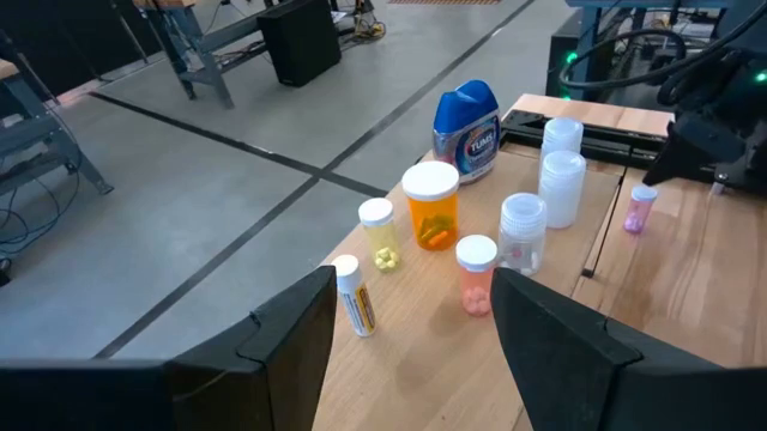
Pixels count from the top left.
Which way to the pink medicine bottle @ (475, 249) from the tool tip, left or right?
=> right
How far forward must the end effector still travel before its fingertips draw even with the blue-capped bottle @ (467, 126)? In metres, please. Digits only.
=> 0.269
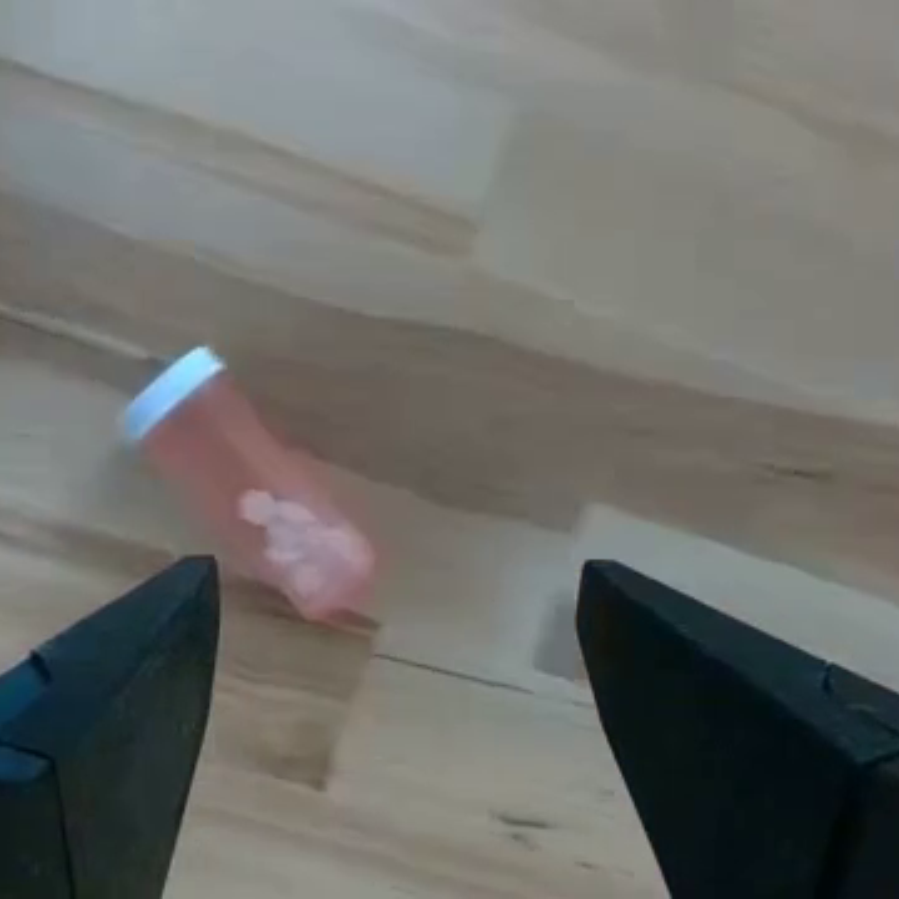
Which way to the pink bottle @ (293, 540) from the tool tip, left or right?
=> left
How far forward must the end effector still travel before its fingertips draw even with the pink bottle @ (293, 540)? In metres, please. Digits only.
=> 0.086
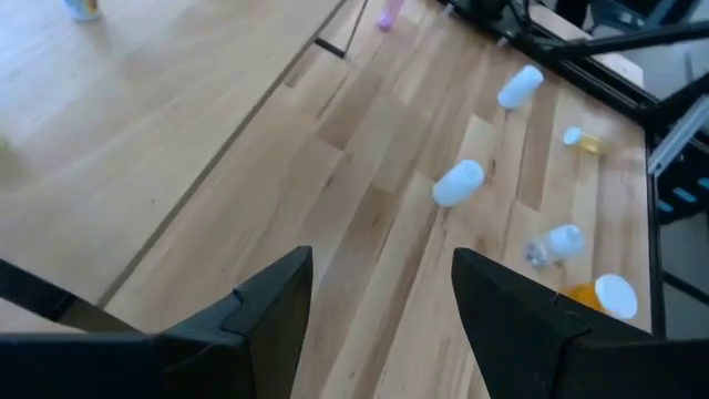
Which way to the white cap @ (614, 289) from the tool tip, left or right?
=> right
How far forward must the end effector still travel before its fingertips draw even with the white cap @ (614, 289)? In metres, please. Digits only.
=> 0.222
